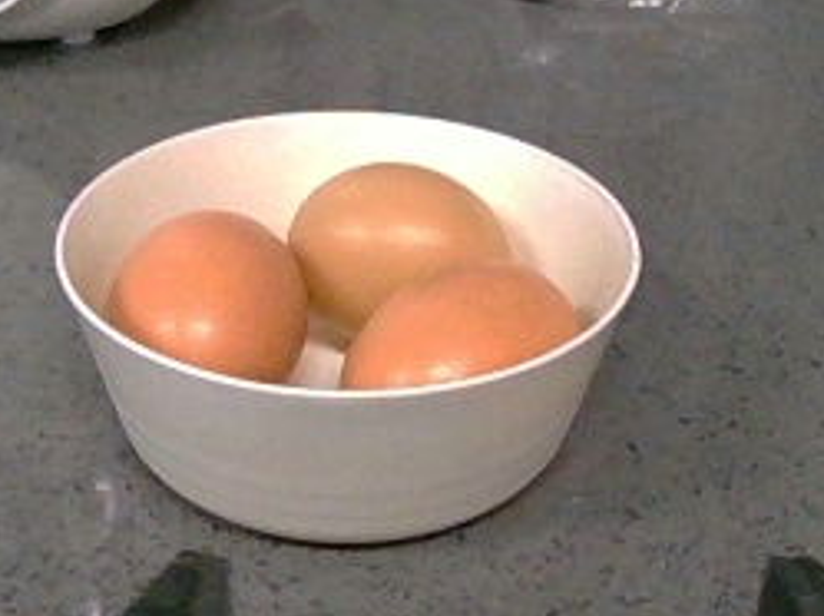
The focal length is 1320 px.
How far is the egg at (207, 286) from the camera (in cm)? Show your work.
Actual size ≈ 3.9 cm
Edge pixels: (128, 258), (305, 322)
Size in pixels = √((305 - 128)² + (322 - 258)²) = 188 px
Distance = focal length · actual size / size in pixels = 1320 · 3.9 / 188 = 27.4 cm
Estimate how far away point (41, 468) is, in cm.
27.9
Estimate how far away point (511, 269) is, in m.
0.269
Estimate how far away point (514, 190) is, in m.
0.308
